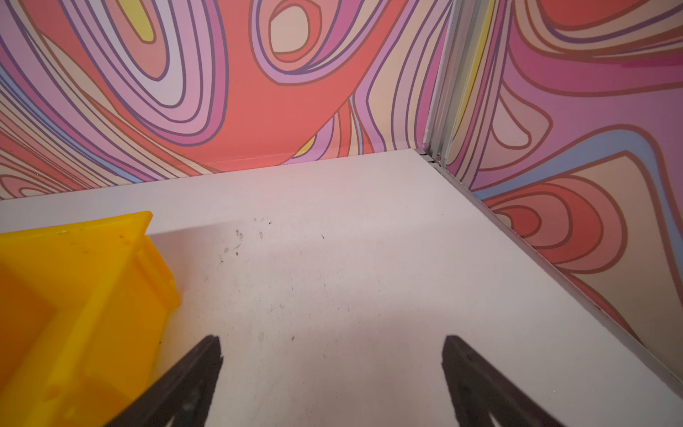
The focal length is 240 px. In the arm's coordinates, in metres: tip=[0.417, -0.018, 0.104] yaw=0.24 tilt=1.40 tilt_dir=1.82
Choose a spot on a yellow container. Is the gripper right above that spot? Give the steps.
Yellow container: pixel (96, 349)
Where the gripper would land: below the image
Error right in the image: about -0.118 m
Error up in the image: about 0.014 m
Image right, in the arm's axes = (cos(yaw), sin(yaw)) = (cos(0.24), sin(0.24)) = (0.971, 0.238)
Image up, in the arm's axes = (-sin(yaw), cos(yaw)) = (-0.238, 0.971)
Move = error right * image right + error up * image up = -0.118 * (0.971, 0.238) + 0.014 * (-0.238, 0.971) = (-0.118, -0.014) m
Goal = tip + move = (0.417, -0.018) + (-0.118, -0.014) = (0.299, -0.032) m
Length of the move = sqrt((-0.118)^2 + (-0.014)^2) = 0.119 m
Lined up (within 0.02 m)? 0.119 >= 0.02, so no
